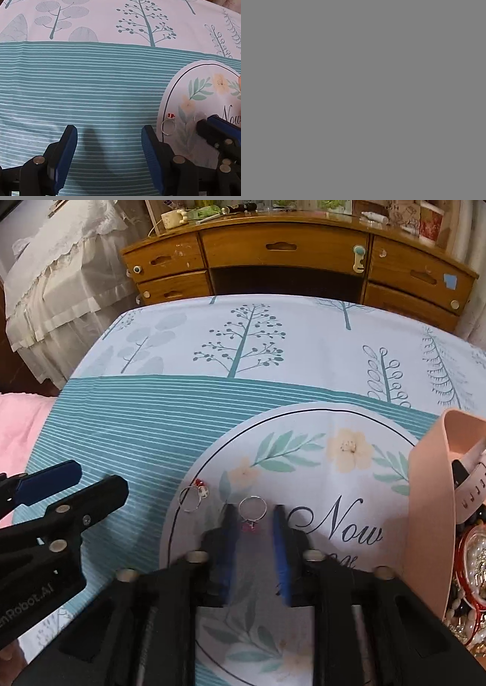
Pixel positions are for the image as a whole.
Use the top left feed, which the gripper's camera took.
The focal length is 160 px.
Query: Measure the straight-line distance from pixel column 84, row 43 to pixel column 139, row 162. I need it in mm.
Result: 144
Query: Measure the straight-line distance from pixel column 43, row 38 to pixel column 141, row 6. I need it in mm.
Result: 154
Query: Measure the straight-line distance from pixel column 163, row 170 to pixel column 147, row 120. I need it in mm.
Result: 85
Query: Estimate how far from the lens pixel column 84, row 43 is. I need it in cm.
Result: 18.1
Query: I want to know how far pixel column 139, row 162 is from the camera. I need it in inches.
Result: 5.7
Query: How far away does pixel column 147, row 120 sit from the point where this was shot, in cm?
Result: 16.0
